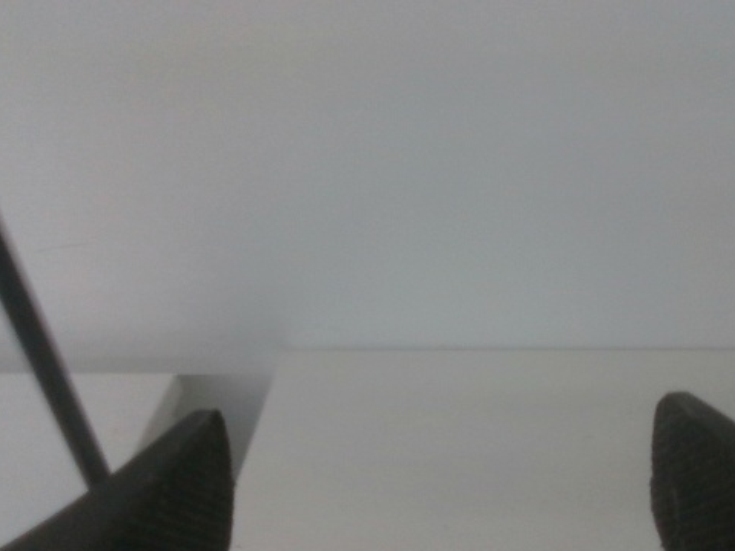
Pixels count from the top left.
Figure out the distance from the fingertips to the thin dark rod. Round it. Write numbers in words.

forty-three centimetres

